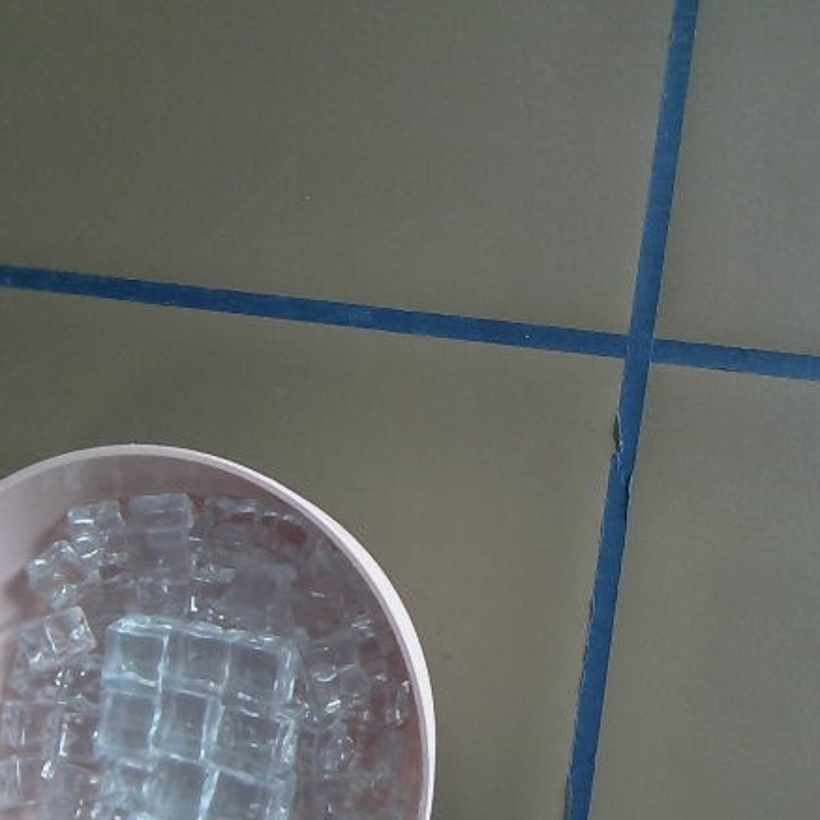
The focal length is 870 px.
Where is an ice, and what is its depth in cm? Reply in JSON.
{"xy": [51, 638], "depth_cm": 33.5}
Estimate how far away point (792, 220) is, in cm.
35.7
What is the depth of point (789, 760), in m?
0.35
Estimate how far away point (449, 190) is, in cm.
37.5
